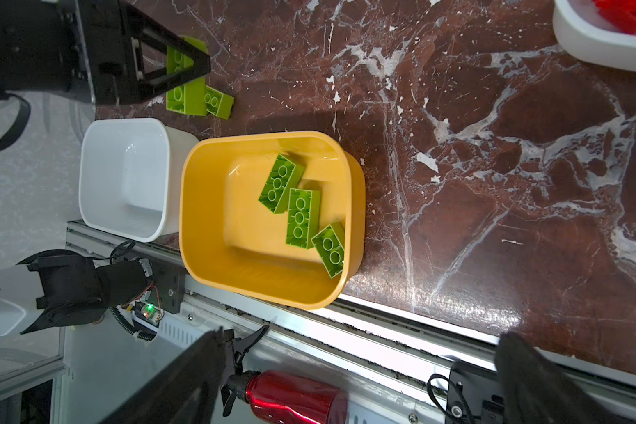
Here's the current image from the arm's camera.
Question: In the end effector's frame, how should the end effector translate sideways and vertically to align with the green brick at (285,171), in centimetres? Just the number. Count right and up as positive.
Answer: (-8.3, -5.3)

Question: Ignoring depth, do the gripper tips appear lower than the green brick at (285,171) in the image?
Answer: yes

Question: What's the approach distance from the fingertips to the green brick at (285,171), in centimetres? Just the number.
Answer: 25.5

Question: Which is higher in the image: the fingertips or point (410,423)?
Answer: the fingertips

